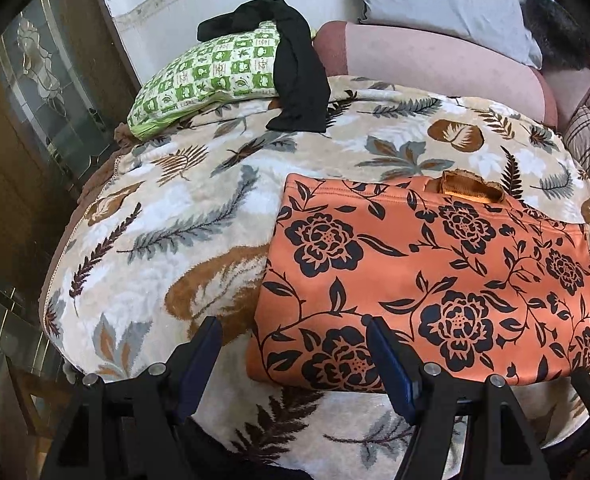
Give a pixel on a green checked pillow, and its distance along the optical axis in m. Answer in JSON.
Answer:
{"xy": [210, 81], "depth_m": 0.451}

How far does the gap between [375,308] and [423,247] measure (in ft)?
0.277

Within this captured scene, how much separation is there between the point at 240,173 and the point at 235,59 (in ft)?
1.100

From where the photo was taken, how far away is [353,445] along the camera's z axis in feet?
0.502

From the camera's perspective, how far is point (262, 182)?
326mm

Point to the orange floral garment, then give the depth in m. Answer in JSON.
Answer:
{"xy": [425, 284], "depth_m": 0.197}

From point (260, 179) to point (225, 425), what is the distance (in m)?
0.297

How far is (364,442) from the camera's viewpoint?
15.3 cm

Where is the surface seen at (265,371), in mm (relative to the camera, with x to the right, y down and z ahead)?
(-24, 106, 179)

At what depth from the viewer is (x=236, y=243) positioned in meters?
0.289

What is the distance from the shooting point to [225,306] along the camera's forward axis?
0.787ft

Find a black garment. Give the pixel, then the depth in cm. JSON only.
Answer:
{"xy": [297, 73], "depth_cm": 44.6}

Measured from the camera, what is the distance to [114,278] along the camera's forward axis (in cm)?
29.0

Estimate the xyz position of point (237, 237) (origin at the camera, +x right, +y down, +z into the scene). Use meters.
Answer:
(-0.071, -0.003, 0.295)

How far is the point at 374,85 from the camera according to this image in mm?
498

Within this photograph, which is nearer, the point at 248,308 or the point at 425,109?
the point at 248,308

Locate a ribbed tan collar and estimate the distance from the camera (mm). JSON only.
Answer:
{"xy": [470, 187], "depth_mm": 278}

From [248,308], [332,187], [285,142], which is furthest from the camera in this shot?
[285,142]

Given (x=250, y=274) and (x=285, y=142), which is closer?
(x=250, y=274)

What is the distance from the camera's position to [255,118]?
48.0 cm

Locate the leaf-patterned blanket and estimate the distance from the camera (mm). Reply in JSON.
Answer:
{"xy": [165, 220], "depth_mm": 342}

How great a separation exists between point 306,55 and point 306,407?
63.7 centimetres
